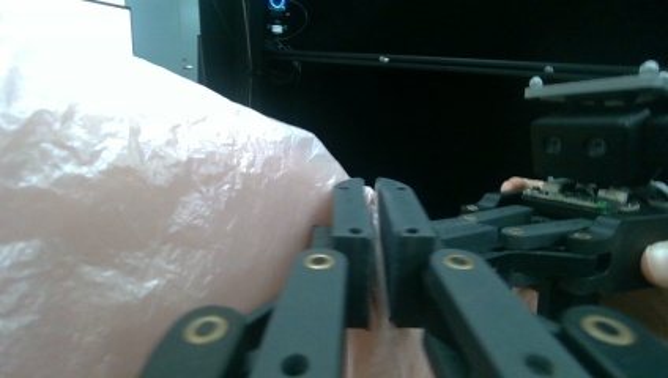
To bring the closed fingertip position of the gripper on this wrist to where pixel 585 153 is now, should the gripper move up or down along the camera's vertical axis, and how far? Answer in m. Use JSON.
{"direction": "up", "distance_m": 0.025}

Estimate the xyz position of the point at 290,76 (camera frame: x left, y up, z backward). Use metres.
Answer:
(0.193, 0.491, -1.488)

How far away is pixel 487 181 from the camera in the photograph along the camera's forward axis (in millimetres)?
1098

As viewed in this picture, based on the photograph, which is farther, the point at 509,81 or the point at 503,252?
the point at 509,81

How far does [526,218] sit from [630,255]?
0.140ft

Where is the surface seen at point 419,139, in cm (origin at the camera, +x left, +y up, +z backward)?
(-29.8, 17.5, -120.2)

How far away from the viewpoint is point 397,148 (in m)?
1.262

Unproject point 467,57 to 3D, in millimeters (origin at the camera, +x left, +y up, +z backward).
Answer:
(-400, 399, -1032)

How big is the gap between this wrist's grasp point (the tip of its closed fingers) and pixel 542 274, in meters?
0.074

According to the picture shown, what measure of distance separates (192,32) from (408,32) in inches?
162.96

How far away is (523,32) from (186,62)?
4451 mm

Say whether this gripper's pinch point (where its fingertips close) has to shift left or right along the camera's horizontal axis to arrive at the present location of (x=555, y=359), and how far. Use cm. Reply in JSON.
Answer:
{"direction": "right", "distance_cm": 2.1}

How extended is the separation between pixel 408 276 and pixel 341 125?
1.345 metres

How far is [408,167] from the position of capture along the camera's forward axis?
1254 mm

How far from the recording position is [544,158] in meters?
0.190

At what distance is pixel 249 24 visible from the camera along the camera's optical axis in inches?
52.64

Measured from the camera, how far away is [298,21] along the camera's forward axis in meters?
1.383

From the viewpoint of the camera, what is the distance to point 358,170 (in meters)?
1.398

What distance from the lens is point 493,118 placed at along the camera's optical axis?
1041 millimetres

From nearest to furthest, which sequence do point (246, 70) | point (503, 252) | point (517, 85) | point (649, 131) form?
point (503, 252)
point (649, 131)
point (517, 85)
point (246, 70)

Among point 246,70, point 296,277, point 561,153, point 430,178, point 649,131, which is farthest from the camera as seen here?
point 246,70

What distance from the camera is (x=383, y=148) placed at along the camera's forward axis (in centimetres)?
130.0

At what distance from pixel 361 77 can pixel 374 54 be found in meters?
0.112

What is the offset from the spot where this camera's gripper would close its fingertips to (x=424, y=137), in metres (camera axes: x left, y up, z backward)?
(-0.302, 0.186, -1.077)

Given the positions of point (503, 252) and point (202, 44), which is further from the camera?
point (202, 44)

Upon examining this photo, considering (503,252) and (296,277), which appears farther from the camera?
(503,252)

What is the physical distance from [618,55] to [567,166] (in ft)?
3.042
